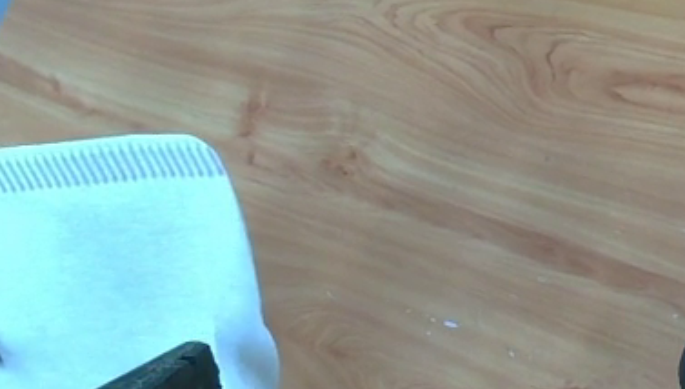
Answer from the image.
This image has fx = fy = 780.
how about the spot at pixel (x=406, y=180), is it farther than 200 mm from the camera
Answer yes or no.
yes
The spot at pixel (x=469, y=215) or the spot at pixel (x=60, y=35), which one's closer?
the spot at pixel (x=469, y=215)
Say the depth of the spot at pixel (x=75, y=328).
167 mm
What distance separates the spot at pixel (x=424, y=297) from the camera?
418 mm
